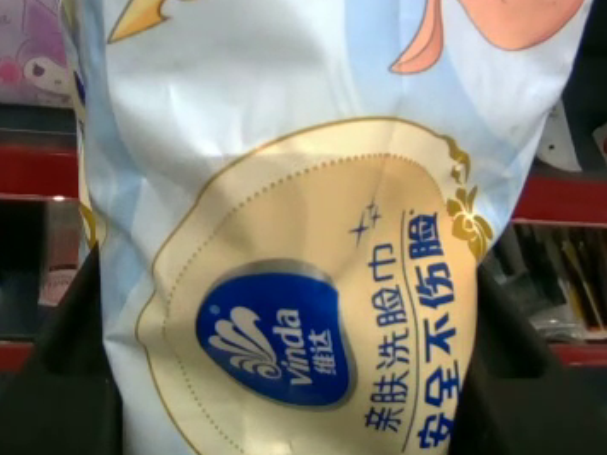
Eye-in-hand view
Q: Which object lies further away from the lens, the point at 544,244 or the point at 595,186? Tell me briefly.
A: The point at 544,244, it's more distant.
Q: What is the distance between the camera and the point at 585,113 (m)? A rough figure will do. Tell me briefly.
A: 0.48 m.
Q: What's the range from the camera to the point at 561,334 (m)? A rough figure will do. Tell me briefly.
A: The point at 561,334 sits about 0.88 m away.
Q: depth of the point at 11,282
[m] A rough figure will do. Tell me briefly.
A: 0.69 m.
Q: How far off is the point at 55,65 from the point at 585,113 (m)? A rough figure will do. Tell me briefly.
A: roughly 0.41 m
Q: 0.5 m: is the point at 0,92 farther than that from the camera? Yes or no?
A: No.
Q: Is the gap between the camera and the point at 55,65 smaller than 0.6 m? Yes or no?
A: Yes.
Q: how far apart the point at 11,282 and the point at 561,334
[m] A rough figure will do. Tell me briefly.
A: The distance is about 0.79 m.
